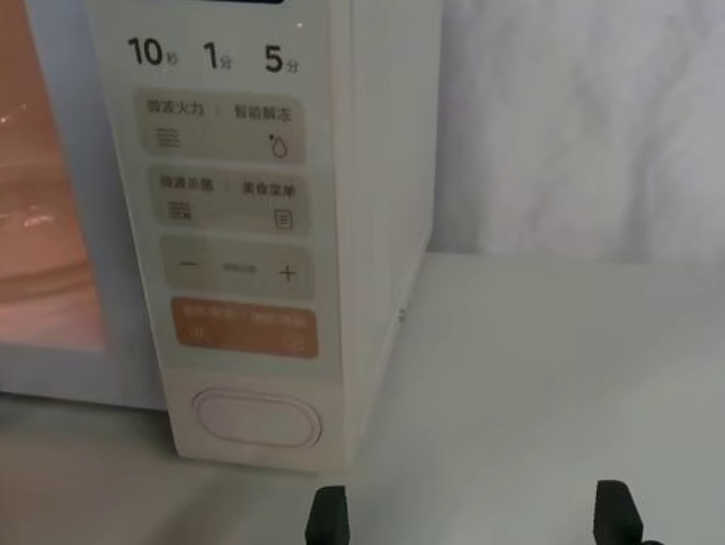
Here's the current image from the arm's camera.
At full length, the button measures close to 6 cm.
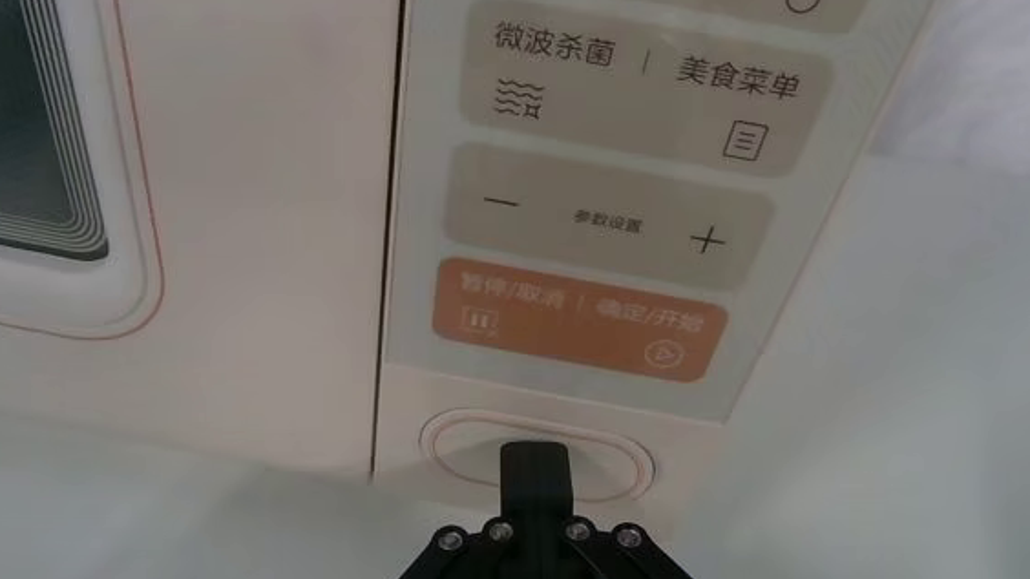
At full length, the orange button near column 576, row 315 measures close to 6 cm.
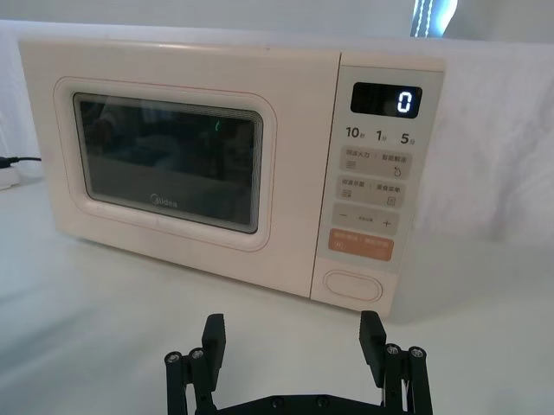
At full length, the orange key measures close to 6 cm.
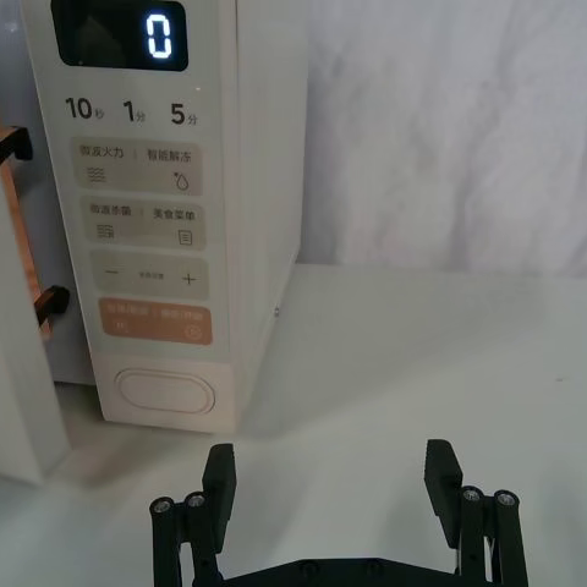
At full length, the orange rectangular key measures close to 6 cm.
